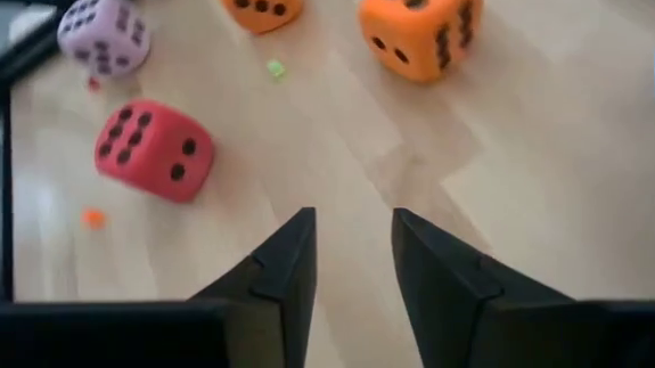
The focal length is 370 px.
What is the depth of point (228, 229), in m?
0.36
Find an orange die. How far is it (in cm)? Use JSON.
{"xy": [420, 8], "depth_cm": 28.6}
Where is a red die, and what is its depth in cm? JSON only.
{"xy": [155, 150], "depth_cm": 33.5}
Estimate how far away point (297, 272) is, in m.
0.07
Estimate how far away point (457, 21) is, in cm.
29.6
